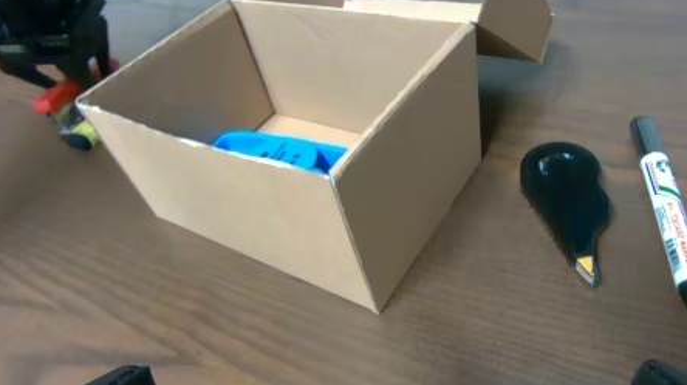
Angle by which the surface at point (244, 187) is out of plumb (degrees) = 1
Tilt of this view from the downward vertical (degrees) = 49
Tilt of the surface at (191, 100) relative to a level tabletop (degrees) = 89
